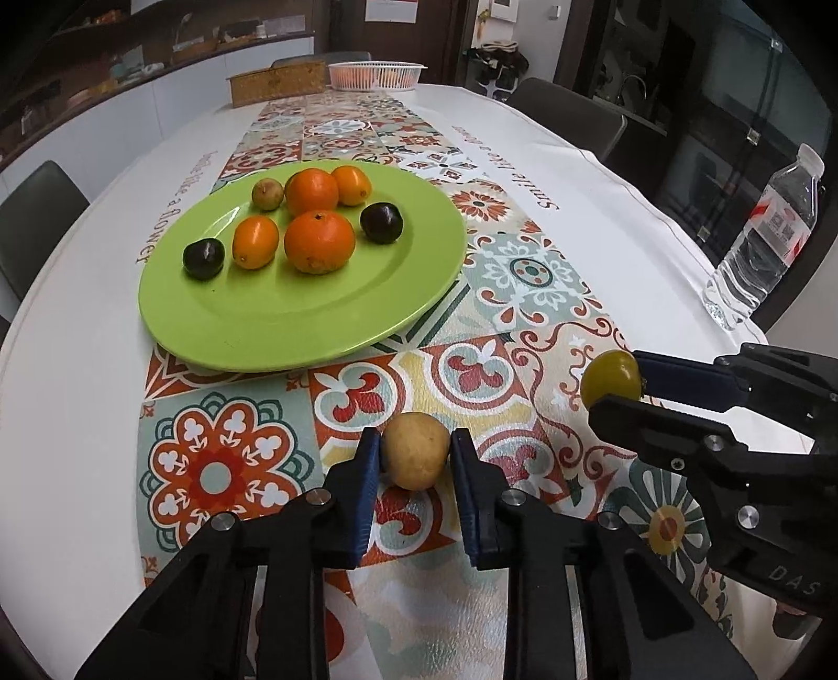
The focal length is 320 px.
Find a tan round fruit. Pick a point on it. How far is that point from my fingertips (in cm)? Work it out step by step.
Where the fingertips would meet: pixel (414, 439), depth ~ 13.1 cm
Tan round fruit: pixel (414, 440), depth ~ 10.7 cm
Forward = object depth - fingertip depth = 10.7 - 13.1 = -2.4 cm
Right of the fingertips ~ 0.0 cm
Down from the fingertips ~ -0.6 cm
Total distance = sqrt(forward**2 + right**2 + down**2) = sqrt((-2.4)**2 + 0.0**2 + (-0.6)**2) = 2.5 cm
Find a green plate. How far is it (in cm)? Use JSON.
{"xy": [275, 317], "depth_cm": 15.5}
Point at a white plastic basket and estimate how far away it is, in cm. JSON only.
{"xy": [394, 79], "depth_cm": 58.3}
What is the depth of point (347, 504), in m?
0.081
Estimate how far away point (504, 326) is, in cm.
17.5
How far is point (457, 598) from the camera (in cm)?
9.6
